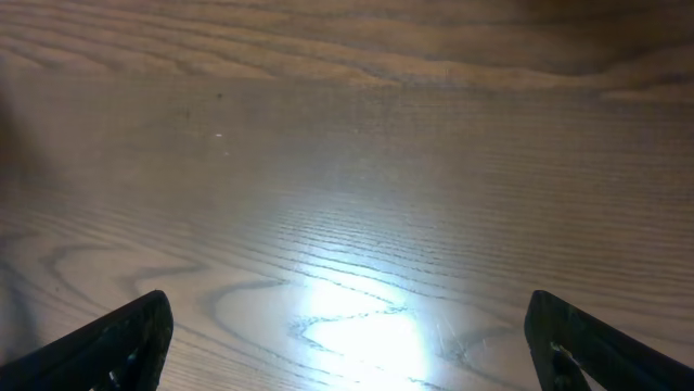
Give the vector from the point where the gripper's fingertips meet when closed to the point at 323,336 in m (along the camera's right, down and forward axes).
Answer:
(-0.018, 0.094, 0.224)

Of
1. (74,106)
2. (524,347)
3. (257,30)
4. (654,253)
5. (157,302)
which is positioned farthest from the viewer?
(74,106)

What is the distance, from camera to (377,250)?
0.974 feet

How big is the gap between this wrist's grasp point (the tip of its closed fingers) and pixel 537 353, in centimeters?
4.9

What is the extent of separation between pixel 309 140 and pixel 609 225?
23.6 cm

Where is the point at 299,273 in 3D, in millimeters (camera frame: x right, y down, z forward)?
(-40, 71, 317)

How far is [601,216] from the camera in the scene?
0.25 m

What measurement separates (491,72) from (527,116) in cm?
4.2

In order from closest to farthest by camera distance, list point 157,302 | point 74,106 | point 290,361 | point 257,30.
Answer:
point 157,302
point 257,30
point 290,361
point 74,106

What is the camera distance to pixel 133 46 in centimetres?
33.4

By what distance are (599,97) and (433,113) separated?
11.3 centimetres

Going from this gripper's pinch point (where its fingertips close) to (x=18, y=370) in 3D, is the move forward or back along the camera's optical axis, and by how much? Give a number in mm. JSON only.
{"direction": "back", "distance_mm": 35}

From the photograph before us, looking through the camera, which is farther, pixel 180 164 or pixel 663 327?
pixel 180 164

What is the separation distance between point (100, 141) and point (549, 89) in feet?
1.35

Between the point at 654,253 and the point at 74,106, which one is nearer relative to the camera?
the point at 654,253

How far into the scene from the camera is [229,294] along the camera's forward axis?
339 mm

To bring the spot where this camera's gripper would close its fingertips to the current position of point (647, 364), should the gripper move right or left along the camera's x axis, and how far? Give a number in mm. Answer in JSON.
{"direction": "right", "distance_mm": 49}

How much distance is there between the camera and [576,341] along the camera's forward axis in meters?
0.07

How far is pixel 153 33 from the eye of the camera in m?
0.33

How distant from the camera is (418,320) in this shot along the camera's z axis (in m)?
0.29

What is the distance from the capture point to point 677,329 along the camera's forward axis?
0.812 feet

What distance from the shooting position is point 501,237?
0.888ft

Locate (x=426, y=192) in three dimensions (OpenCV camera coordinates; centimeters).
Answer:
(6.6, -0.1, 28.1)

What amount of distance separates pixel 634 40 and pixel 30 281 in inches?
24.49

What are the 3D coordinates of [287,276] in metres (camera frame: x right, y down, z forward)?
(-0.051, 0.075, 0.321)

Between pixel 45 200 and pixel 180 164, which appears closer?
pixel 180 164

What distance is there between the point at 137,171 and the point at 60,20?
17.2 cm
